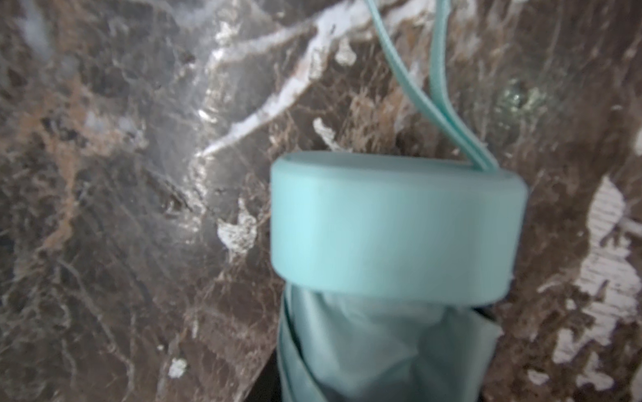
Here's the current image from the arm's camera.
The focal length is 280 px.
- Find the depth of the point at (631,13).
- Roughly 6.3 centimeters.
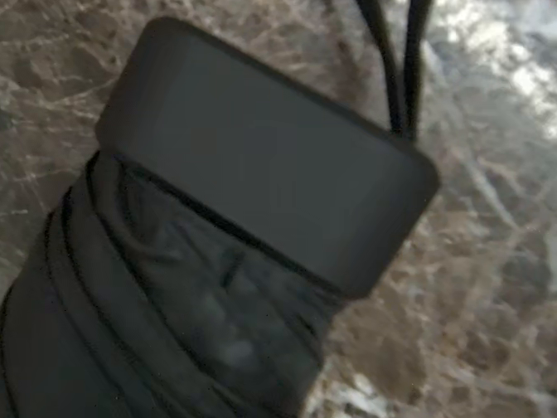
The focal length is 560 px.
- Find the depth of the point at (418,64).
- Roughly 11.5 centimeters.
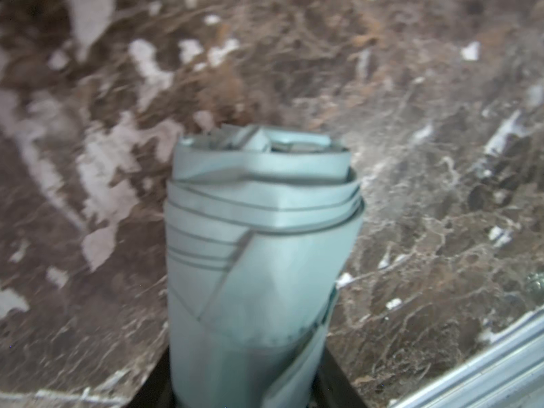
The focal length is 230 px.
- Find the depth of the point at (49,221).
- Roughly 7.8 centimeters.
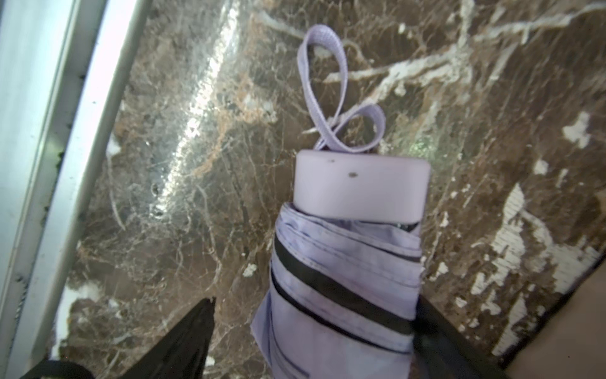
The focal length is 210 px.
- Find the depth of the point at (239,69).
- Roughly 8.9 centimeters.
